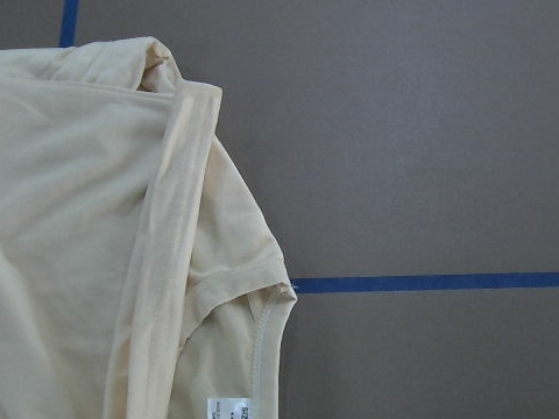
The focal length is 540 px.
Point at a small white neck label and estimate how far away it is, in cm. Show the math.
Location: (230, 413)
Edge pixels: (207, 416), (250, 416)
Apparent span = 250 - 207 = 43 px
Physical span ≈ 2.4 cm
Depth = focal length * physical span / apparent span = 540 * 2.4 / 43 = 30.1 cm
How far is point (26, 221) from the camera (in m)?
0.339
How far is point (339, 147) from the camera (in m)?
0.372
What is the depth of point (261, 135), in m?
0.373
